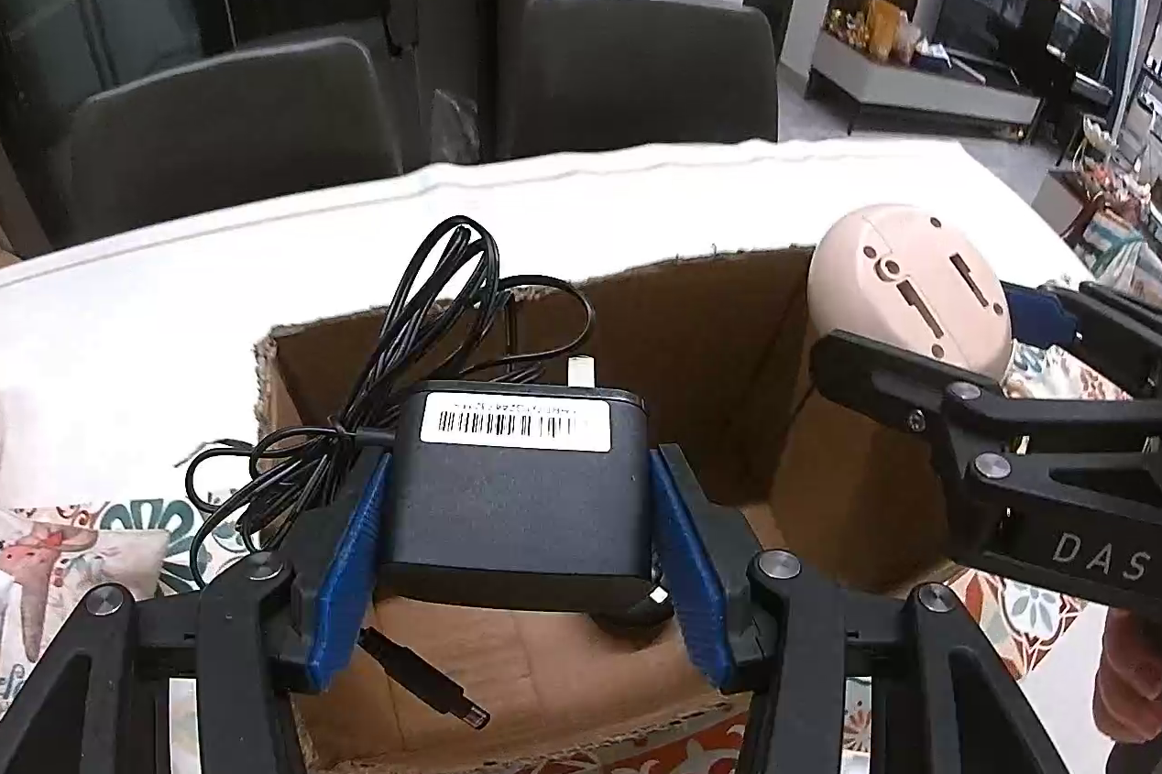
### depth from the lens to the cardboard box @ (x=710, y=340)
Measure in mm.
250

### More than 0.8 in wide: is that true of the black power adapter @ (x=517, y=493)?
Yes

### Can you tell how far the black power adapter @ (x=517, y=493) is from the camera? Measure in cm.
9.9

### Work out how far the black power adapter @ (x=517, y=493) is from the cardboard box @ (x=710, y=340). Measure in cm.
17.7

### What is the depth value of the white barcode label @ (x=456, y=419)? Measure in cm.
10.6

